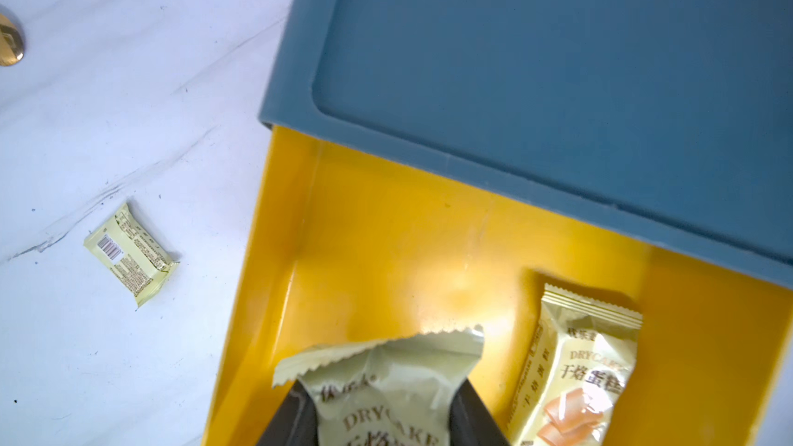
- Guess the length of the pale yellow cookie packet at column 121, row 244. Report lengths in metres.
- 0.077 m
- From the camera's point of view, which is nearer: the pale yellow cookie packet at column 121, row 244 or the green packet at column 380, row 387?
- the green packet
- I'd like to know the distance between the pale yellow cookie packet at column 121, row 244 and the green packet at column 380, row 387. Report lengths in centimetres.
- 31.2 cm
